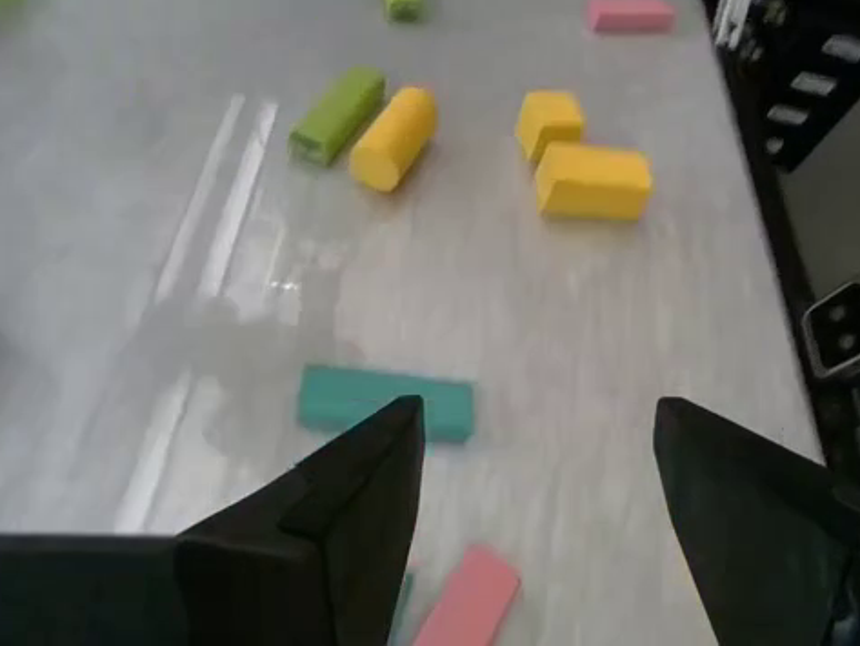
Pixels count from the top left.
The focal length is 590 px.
* **the pink bar at pixel (466, 617) observed depth:** 22.1 cm
* **gripper opening for the yellow block at pixel (384, 153):** 3.0 cm
